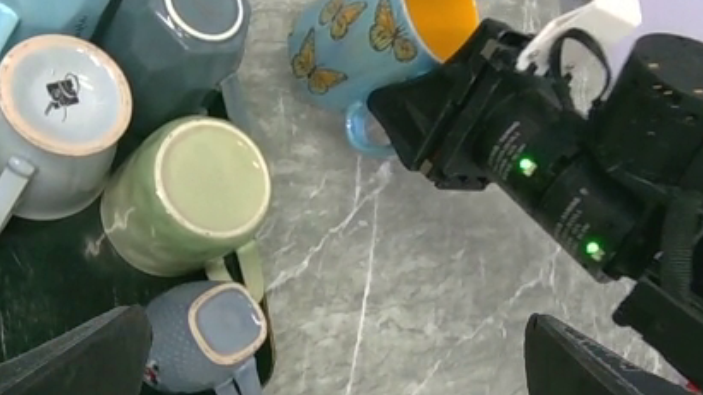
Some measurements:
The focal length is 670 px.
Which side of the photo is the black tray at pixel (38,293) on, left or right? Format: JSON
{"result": "left"}
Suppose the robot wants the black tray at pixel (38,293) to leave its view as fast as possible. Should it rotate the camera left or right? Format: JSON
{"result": "right"}
